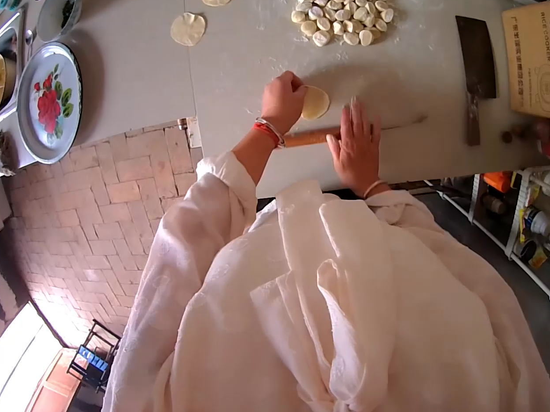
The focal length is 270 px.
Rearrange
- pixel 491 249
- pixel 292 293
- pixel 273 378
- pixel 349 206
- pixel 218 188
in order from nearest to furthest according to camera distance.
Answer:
pixel 273 378 → pixel 292 293 → pixel 349 206 → pixel 218 188 → pixel 491 249

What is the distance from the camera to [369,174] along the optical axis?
1.541 ft

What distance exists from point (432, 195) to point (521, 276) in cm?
63.4

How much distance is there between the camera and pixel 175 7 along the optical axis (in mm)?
417

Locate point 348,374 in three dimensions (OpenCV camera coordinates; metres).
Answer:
(0.040, 0.098, 0.130)

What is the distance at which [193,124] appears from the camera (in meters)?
0.539

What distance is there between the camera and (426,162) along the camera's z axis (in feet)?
1.684

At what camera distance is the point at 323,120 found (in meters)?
0.488

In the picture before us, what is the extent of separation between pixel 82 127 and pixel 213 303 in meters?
0.591

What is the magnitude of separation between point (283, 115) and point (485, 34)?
20.77 inches

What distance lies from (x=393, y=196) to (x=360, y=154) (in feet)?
0.324

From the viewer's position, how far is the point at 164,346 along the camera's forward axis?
0.186 meters

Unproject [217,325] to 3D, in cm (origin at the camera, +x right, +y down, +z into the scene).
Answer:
(-4.4, 8.9, 18.6)

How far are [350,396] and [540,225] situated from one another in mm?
745

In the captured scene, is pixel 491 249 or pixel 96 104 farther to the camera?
pixel 491 249

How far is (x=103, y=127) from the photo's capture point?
1.723 ft

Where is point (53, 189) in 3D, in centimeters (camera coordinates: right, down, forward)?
(-162.5, -8.9, 147.8)

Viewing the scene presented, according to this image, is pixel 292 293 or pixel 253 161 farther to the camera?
pixel 253 161

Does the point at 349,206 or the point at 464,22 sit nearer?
the point at 349,206

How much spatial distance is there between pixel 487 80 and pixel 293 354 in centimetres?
65.5

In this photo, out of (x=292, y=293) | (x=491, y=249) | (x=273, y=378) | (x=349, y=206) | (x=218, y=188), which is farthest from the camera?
(x=491, y=249)

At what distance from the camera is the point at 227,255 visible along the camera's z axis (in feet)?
0.810

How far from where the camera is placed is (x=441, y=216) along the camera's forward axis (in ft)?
3.394
